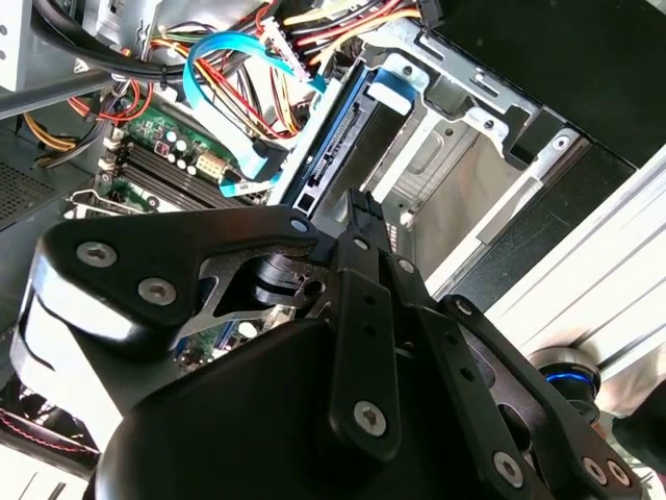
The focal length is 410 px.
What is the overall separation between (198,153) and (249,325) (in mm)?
178

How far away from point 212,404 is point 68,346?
0.028 m

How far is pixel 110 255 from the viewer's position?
0.074 meters

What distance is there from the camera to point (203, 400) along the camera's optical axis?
62 mm

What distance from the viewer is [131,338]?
0.221ft

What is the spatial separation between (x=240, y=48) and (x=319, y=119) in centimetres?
5.4

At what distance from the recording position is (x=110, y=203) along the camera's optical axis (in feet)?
1.154

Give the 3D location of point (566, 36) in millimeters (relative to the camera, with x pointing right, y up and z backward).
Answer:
(69, 62, -120)

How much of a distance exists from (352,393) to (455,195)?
23.2 cm

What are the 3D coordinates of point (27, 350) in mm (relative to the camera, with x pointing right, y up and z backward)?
(-57, -19, -77)

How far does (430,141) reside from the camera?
311 millimetres

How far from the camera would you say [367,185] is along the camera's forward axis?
0.577 feet

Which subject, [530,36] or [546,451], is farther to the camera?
[530,36]

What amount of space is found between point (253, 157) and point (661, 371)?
77.0 centimetres

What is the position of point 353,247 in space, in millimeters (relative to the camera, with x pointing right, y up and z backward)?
(6, 0, -121)

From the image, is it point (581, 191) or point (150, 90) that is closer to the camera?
point (581, 191)

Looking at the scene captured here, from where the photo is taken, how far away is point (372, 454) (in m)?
0.060

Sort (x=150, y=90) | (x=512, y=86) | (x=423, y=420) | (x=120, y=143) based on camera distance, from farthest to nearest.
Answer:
(x=120, y=143) > (x=150, y=90) > (x=512, y=86) > (x=423, y=420)

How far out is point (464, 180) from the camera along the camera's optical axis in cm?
27.2

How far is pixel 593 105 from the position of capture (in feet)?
0.420

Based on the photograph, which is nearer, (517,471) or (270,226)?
(517,471)

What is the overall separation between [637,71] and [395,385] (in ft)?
0.396

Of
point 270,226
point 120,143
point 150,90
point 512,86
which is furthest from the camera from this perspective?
point 120,143
